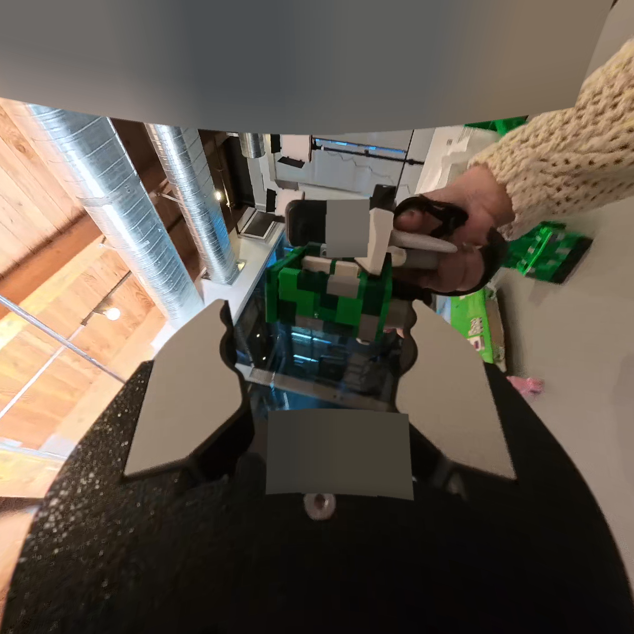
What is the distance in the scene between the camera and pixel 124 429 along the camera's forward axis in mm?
66

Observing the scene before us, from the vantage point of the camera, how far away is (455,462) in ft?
0.20

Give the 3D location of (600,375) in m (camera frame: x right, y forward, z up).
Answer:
(0.312, 0.292, -0.065)

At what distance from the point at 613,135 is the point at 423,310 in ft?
0.65

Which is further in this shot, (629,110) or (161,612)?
(629,110)

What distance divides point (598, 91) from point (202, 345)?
11.52 inches

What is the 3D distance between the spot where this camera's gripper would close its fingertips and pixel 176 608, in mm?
119

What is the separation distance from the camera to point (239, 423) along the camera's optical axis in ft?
0.23

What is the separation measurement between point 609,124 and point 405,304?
172 mm

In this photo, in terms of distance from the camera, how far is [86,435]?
65 millimetres

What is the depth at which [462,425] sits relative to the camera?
2.66 inches

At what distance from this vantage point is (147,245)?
2219 millimetres

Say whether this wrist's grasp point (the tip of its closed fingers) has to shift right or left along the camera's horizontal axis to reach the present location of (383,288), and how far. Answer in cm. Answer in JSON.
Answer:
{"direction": "right", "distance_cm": 3.3}

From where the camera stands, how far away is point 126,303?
293.2 centimetres

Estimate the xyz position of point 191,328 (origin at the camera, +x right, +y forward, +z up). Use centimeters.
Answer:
(-4.8, 10.1, -0.4)

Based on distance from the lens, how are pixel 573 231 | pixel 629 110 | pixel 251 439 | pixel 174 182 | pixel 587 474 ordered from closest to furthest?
1. pixel 251 439
2. pixel 629 110
3. pixel 587 474
4. pixel 573 231
5. pixel 174 182

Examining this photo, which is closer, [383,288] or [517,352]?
[383,288]

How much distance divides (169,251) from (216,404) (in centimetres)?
282.4

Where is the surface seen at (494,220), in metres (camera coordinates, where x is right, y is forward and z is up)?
(0.147, 0.219, 0.079)

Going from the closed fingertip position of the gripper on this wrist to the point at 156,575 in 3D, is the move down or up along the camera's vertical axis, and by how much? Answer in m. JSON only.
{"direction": "down", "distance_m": 0.049}

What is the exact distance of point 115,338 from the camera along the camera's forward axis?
2.90 m

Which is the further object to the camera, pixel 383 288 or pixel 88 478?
pixel 383 288

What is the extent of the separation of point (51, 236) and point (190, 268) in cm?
158.9

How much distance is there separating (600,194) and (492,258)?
8.5cm

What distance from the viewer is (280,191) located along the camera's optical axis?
2.07 meters

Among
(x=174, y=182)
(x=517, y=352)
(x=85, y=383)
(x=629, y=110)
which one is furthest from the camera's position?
(x=85, y=383)

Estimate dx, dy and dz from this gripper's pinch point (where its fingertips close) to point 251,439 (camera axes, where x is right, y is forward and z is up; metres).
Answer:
(-0.019, -0.067, -0.045)
